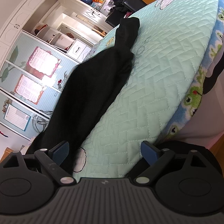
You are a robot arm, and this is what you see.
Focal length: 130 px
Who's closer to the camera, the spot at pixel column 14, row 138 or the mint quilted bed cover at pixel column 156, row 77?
The mint quilted bed cover at pixel column 156, row 77
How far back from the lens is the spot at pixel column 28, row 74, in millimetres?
About 2227 millimetres
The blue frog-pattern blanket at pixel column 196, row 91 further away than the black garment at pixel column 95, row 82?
No
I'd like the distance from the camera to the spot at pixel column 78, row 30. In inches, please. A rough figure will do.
About 118 inches
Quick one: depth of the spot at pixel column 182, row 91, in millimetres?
About 150 millimetres
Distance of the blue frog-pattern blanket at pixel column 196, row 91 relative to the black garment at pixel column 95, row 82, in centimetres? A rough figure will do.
About 20 centimetres
